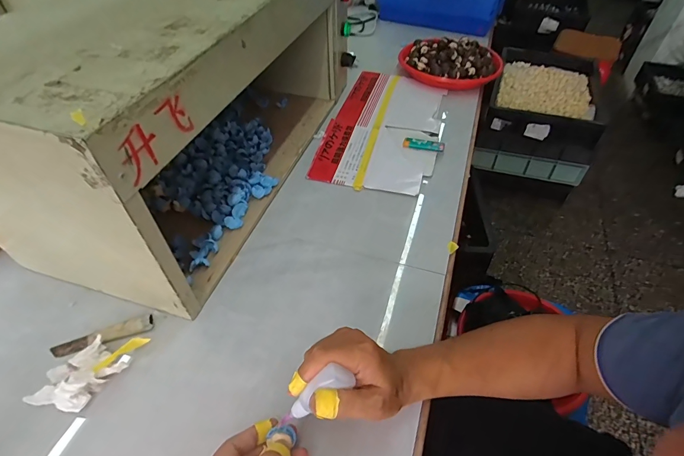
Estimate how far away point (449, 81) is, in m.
0.89
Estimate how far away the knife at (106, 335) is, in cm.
47.2
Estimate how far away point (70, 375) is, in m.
0.41
